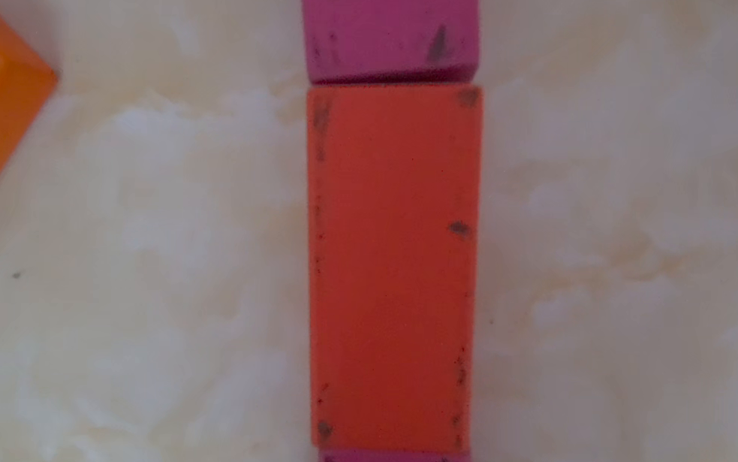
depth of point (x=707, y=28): 3.8 inches
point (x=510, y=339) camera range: 4.0 inches
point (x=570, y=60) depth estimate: 3.9 inches
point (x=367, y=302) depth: 3.5 inches
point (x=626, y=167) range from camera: 3.9 inches
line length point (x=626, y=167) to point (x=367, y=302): 2.2 inches
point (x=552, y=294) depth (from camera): 4.0 inches
